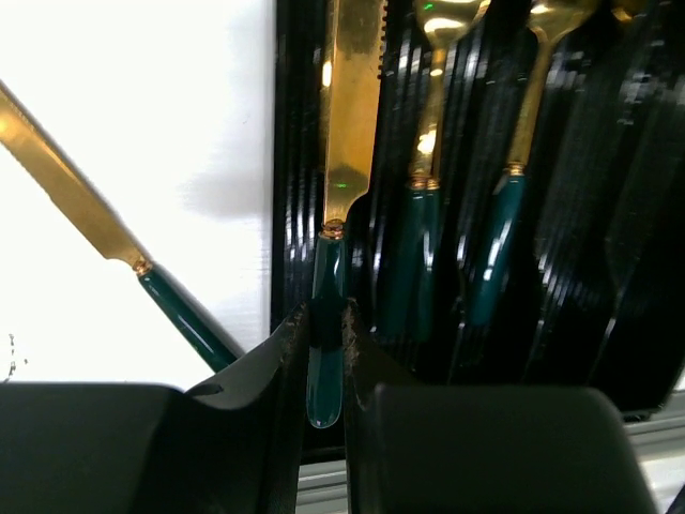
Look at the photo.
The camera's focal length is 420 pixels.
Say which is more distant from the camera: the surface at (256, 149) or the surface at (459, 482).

the surface at (256, 149)

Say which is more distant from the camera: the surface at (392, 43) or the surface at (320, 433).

the surface at (320, 433)

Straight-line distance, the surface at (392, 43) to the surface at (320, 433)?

16.4cm

